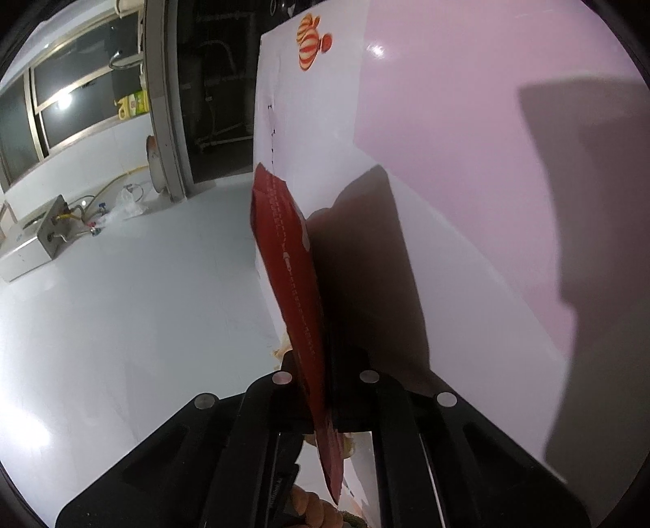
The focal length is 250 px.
### camera to the spot at (447, 122) distance pls
(Unit: inches) Number only.
1.6

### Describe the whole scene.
A black gripper holds a thin red packet upright next to a pink and white surface, which catches dark shadows. To the left is a glossy pale surface with a metallic box and some cables on it. Framed window panes and a dark opening are visible in the background.

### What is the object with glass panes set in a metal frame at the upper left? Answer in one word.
Window

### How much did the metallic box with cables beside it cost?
Can't tell from the photo.

